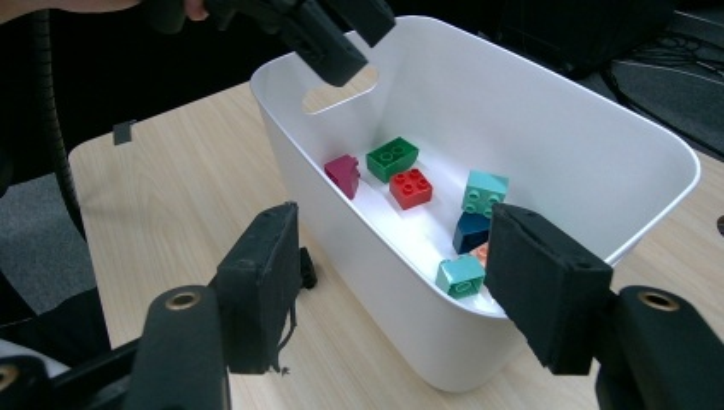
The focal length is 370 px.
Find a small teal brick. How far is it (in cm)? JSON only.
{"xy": [461, 272], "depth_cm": 28.6}
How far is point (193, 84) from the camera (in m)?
0.928
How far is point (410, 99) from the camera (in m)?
0.384
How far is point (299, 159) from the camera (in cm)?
23.0
